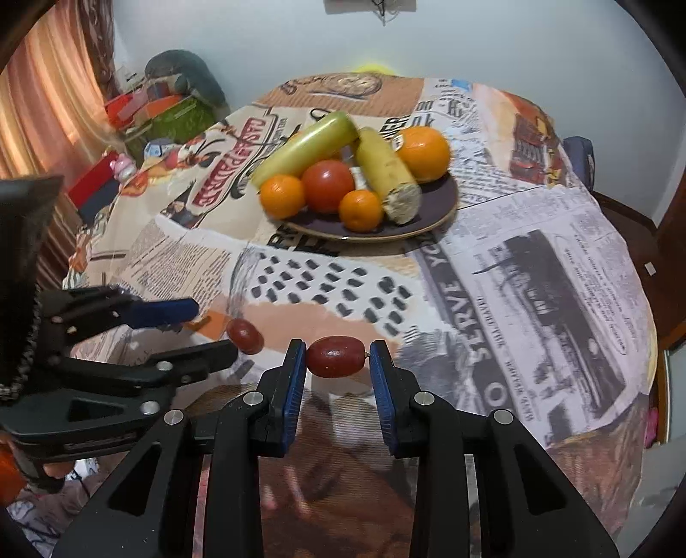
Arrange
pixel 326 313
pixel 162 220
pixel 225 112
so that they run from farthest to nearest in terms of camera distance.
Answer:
pixel 225 112 > pixel 162 220 > pixel 326 313

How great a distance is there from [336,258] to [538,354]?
6.69 inches

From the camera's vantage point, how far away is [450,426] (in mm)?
63

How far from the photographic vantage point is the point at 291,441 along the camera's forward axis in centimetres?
7.3

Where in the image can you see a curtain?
(39, 107)

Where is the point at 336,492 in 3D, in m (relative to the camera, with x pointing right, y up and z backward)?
(0.001, -0.109, -0.107)

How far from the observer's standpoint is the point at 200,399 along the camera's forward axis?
0.14m

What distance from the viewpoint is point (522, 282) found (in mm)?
174

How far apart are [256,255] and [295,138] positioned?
113mm

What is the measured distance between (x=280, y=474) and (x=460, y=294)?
16.6 centimetres

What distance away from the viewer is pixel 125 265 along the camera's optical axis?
0.22 metres

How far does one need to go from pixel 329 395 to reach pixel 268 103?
55.1cm

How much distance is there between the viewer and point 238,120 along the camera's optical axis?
1.305ft

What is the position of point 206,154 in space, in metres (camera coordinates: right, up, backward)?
(-0.210, 0.210, -0.356)

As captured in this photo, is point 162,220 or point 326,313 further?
point 162,220

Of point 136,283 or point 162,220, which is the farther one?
point 162,220

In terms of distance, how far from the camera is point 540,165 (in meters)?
0.26

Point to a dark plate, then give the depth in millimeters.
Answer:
(442,206), 217 millimeters

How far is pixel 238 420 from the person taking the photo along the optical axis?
0.221ft
